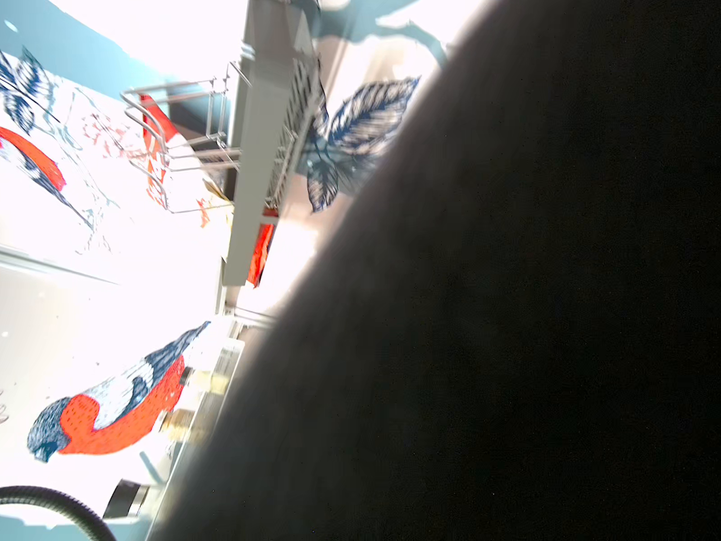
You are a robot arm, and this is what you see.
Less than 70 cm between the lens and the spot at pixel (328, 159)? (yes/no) Yes.
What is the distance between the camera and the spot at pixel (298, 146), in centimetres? 35.9 cm.
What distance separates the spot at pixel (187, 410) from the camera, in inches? 29.5 in.
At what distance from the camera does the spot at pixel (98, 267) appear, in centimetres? 87.1 cm.
